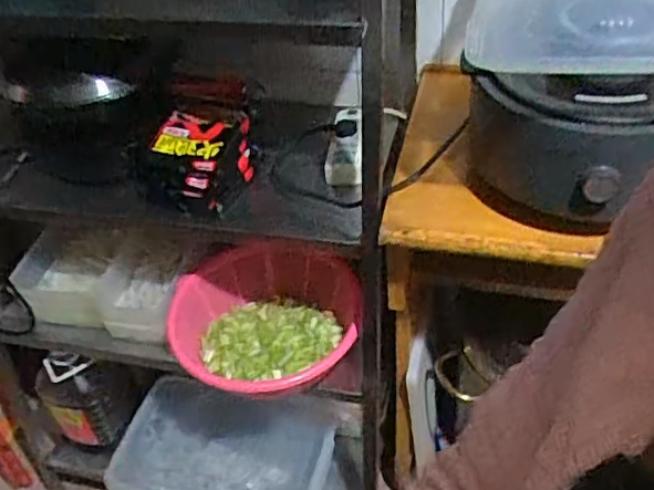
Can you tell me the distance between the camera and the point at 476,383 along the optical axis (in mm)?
1276

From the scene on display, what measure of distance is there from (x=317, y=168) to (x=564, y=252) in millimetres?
503

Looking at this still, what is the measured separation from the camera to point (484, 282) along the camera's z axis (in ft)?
3.577

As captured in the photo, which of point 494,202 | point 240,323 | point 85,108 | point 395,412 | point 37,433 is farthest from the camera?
point 37,433

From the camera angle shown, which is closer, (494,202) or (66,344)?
(494,202)

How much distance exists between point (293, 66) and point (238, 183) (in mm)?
232

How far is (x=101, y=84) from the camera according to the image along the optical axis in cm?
103.1

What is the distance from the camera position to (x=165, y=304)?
1.318 meters

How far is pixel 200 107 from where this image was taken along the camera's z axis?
1.064 meters

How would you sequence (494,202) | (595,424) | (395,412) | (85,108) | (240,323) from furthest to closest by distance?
(395,412) > (240,323) > (85,108) > (494,202) > (595,424)

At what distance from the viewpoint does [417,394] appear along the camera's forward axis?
5.072 ft

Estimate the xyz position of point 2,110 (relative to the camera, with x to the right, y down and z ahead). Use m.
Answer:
(-0.540, -0.225, 1.100)

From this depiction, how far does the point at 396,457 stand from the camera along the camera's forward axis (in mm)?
1496

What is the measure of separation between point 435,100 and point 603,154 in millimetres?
496

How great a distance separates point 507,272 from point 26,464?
1407 millimetres

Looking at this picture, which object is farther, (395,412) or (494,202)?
(395,412)

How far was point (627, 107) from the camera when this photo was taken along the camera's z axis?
753 mm

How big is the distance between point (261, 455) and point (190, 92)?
2.562ft

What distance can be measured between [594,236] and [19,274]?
111.7 centimetres

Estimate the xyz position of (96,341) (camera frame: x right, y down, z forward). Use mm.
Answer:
(-460, 192, 1320)

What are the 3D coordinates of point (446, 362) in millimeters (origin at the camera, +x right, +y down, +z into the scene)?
(237, 233, 1320)

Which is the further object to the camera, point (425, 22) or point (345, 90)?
point (345, 90)

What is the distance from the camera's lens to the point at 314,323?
4.096 ft
